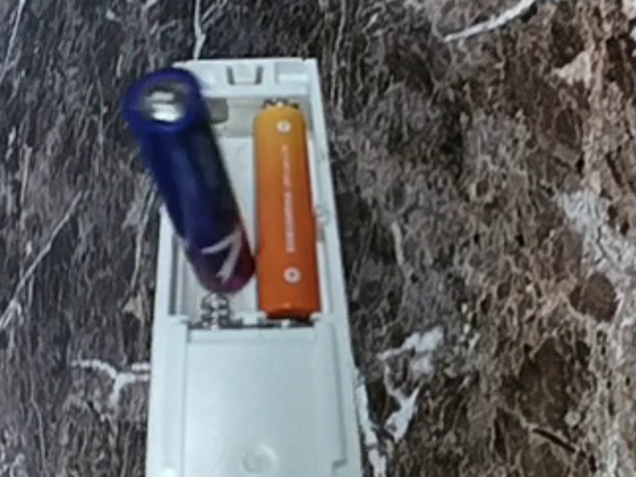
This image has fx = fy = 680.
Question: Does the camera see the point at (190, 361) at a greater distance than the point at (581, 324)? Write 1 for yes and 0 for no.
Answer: 0

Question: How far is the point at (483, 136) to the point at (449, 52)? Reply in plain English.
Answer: roughly 42 mm

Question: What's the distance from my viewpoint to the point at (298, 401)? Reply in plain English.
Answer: Close to 91 mm.

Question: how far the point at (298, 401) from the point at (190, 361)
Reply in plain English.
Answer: About 16 mm, straight-line.

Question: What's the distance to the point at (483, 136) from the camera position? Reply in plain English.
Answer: Estimated at 255 mm.

